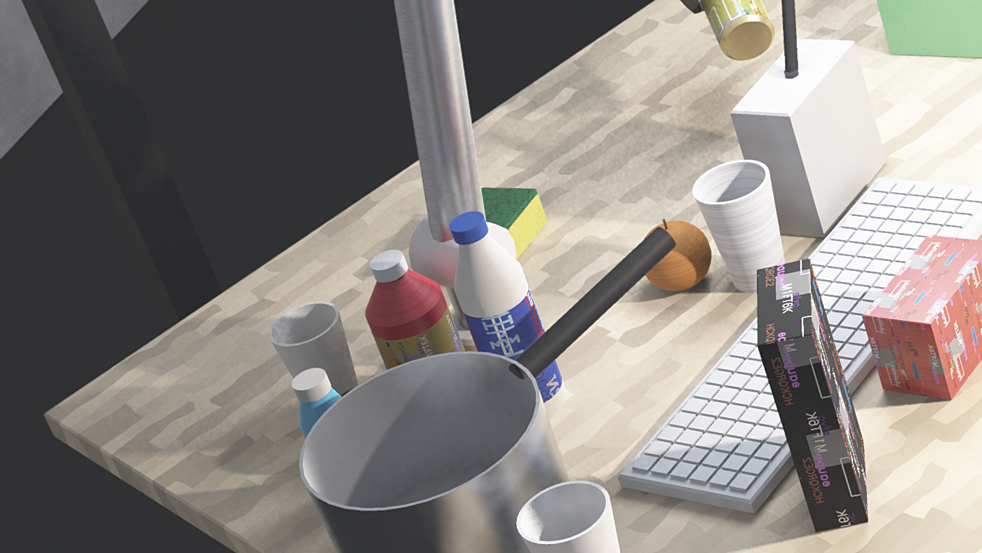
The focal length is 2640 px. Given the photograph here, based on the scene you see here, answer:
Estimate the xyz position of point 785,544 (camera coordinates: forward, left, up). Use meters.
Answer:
(2.007, -0.224, -0.203)

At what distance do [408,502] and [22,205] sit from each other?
3.018 m

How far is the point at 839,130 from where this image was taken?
2.346 metres

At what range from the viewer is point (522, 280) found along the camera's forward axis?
2.196 metres

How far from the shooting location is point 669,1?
2826 mm

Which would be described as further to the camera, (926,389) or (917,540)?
(926,389)

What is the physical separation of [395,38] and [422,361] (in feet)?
10.083

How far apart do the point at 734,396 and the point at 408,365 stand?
0.878ft

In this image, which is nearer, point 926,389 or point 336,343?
point 926,389

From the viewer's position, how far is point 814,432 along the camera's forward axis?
1956mm

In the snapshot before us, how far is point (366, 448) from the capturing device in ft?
7.144

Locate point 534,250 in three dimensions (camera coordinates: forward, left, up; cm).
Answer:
(248.3, -4.1, 2.5)

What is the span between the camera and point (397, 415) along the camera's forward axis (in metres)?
2.183

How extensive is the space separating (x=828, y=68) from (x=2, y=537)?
217.2 centimetres

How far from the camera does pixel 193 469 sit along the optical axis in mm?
2350

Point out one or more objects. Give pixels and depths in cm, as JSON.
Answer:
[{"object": "box", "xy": [929, 319], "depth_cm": 205.9}, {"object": "pot", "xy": [451, 440], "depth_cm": 220.3}]

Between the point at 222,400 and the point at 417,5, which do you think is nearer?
the point at 417,5

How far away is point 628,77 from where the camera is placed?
271.2 cm
